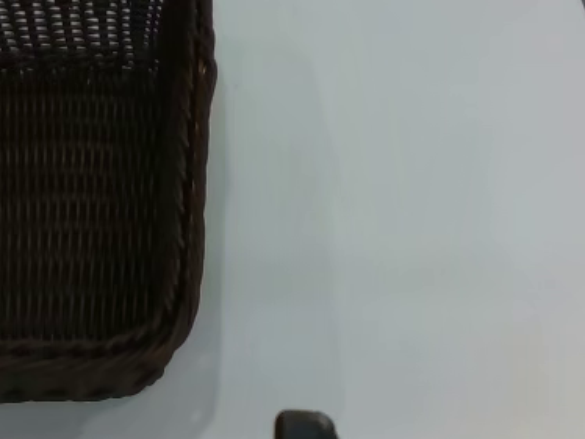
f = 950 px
**How far off is the black basket at (x=11, y=180) from whoever took this picture in inches? Digits only.**
22.7

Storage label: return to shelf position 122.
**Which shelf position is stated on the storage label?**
The label states shelf position 122.

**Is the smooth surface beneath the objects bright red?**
No, it is pale, close to white.

**the depth at pixel (x=11, y=188) in inches? Digits only.**
22.6

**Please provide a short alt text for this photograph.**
Dark woven basket on a pale surface

**Estimate the camera's range to pixel (x=236, y=128). (in inches) Digits only.**
24.1

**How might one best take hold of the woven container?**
Grip it by its rim.

